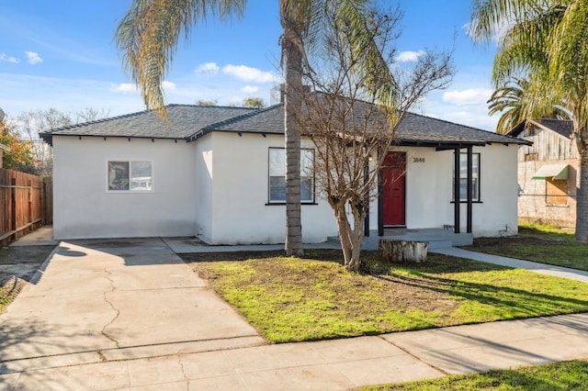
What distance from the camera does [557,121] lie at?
22.0 meters

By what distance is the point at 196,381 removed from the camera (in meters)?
4.06

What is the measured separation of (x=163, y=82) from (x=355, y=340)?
686cm

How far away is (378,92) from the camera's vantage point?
10.2 metres

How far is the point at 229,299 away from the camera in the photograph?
22.5 feet

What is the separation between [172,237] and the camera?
1485 centimetres

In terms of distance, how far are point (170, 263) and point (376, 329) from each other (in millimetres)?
5560

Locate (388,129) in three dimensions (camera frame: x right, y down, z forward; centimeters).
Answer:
(212, -148, 1073)

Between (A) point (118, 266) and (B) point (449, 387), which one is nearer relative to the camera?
(B) point (449, 387)

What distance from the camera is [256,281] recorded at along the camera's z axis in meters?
8.06

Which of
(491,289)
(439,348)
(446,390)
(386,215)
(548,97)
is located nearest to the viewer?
(446,390)

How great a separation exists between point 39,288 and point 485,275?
7566 millimetres

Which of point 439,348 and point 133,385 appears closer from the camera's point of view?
point 133,385

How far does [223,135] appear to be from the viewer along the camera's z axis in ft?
41.7

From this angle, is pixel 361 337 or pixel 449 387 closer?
pixel 449 387

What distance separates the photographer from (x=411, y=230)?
13906mm

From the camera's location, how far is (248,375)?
4.18m

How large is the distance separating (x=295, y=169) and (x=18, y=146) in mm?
17965

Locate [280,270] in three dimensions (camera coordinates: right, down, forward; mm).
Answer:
(-253, 1421, 9062)

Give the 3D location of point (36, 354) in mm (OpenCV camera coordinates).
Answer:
(-2484, 1536, 4602)

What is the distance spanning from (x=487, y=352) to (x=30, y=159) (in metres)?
25.1

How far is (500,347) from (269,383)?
2.51m

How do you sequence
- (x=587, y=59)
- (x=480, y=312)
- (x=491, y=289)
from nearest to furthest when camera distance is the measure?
(x=480, y=312), (x=491, y=289), (x=587, y=59)
